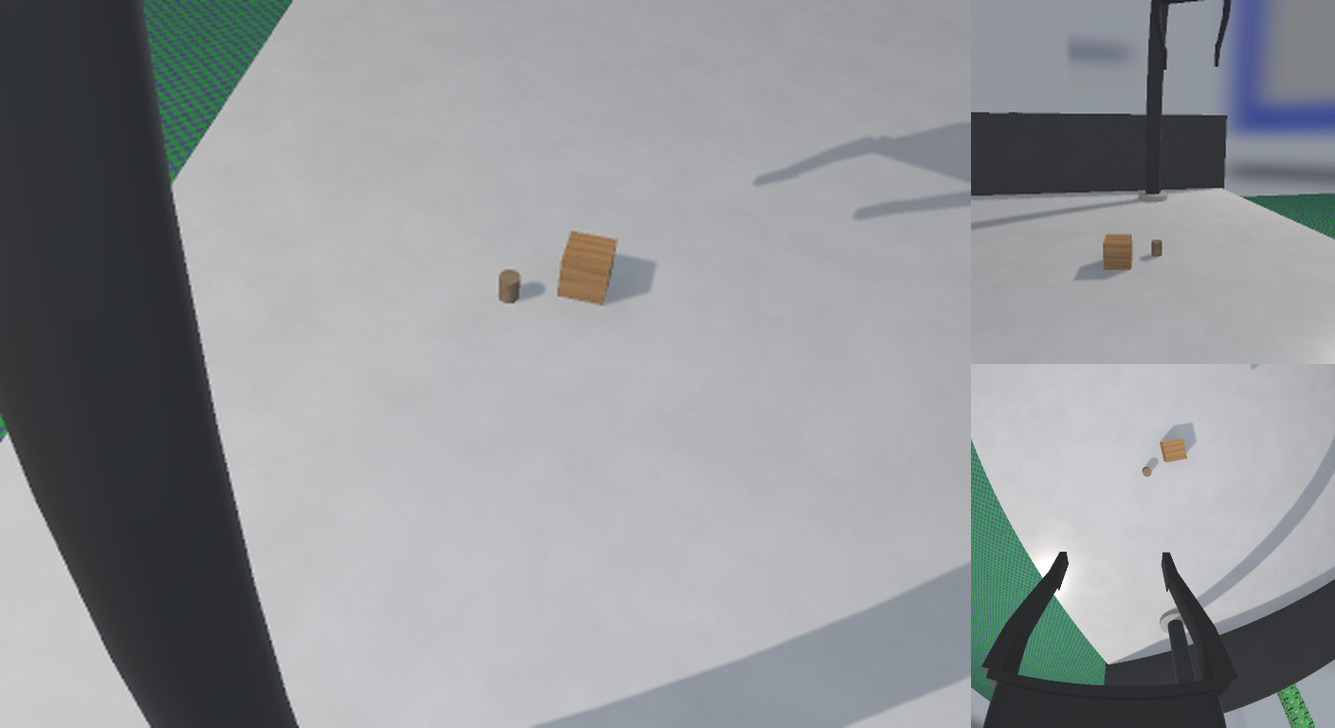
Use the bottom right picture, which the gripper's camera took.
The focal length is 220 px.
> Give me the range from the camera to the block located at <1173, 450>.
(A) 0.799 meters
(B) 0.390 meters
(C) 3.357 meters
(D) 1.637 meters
B
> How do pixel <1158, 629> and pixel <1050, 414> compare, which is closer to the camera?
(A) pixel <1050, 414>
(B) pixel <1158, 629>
A
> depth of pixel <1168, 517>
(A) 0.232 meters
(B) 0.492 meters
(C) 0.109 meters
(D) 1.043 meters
B
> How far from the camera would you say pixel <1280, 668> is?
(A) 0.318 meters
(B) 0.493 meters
B
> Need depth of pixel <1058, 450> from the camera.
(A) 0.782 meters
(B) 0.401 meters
B
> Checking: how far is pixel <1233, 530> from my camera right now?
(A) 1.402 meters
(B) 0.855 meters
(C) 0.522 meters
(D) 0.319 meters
C
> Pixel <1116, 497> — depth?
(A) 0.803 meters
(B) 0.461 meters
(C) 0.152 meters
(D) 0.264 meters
B
